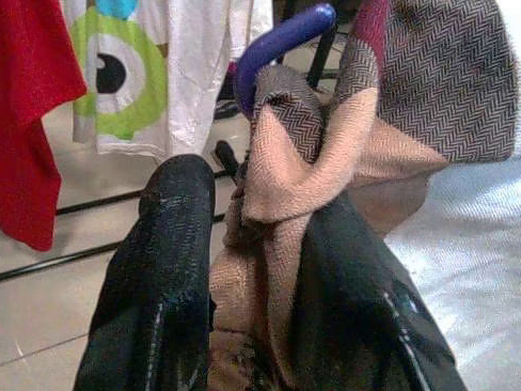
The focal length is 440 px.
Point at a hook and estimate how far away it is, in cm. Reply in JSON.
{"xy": [313, 21], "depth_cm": 8.9}
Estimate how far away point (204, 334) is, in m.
0.060
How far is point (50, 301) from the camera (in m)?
0.847
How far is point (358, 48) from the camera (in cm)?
8.6
